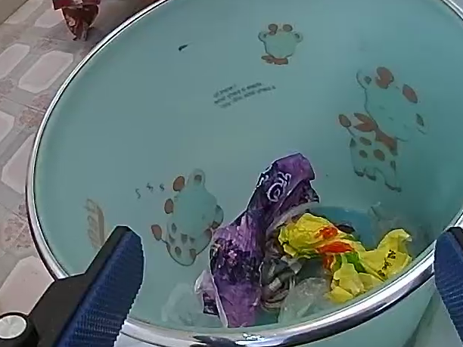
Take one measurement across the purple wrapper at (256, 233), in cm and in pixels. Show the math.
Physical size ~ 13.7 cm
Edges: (217, 311), (299, 153)
Size in pixels = sqrt((299 - 217)**2 + (311 - 153)**2) = 178 px
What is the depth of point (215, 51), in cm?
30.6
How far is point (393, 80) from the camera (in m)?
0.29
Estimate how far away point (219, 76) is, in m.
0.32
